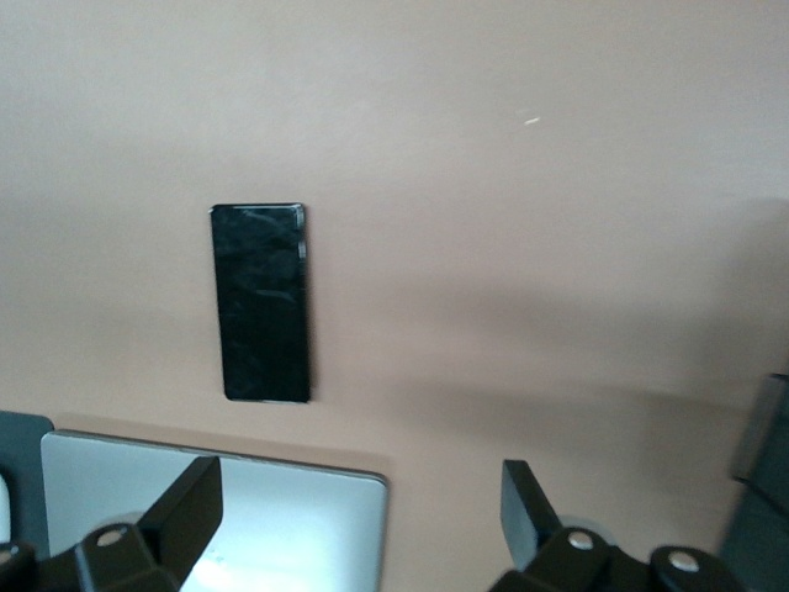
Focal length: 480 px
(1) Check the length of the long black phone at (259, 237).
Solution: 16.0 cm
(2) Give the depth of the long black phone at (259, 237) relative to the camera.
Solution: 36.7 cm
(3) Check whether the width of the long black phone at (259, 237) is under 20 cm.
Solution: Yes
